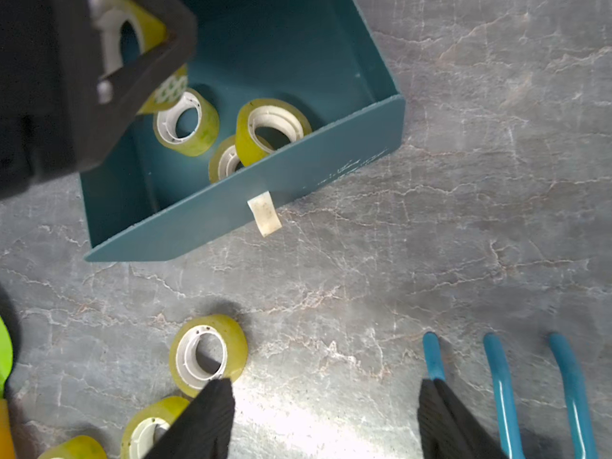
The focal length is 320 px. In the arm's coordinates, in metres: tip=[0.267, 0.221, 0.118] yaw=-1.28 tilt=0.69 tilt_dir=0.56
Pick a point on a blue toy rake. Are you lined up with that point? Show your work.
Blue toy rake: at (581, 430)
Going straight down, the gripper lands at: (361, 341)
Gap right in the image ≈ 0.103 m
Gap up in the image ≈ -0.031 m
Image right, in the arm's axes = (cos(yaw), sin(yaw)) = (cos(-1.28), sin(-1.28)) = (0.287, -0.958)
Image up, in the arm's axes = (-sin(yaw), cos(yaw)) = (0.958, 0.287)
Move = gap right * image right + gap up * image up = 0.103 * (0.287, -0.958) + (-0.031) * (0.958, 0.287) = (0.000, -0.108) m
Goal = tip + move = (0.267, 0.221) + (0.000, -0.108) = (0.267, 0.113) m
Length of the move = sqrt(0.000^2 + (-0.108)^2) = 0.108 m
Lined up (within 0.02 m)? 0.108 >= 0.02, so no
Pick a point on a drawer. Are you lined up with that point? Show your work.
Drawer: at (186, 124)
Going straight down, the gripper lands at: (361, 341)
Gap right in the image ≈ -0.129 m
Gap up in the image ≈ 0.142 m
Image right, in the arm's axes = (cos(yaw), sin(yaw)) = (cos(-1.28), sin(-1.28)) = (0.287, -0.958)
Image up, in the arm's axes = (-sin(yaw), cos(yaw)) = (0.958, 0.287)
Move = gap right * image right + gap up * image up = -0.129 * (0.287, -0.958) + 0.142 * (0.958, 0.287) = (0.099, 0.164) m
Goal = tip + move = (0.267, 0.221) + (0.099, 0.164) = (0.366, 0.385) m
Length of the move = sqrt(0.099^2 + 0.164^2) = 0.192 m
Lined up (within 0.02 m)? 0.192 >= 0.02, so no
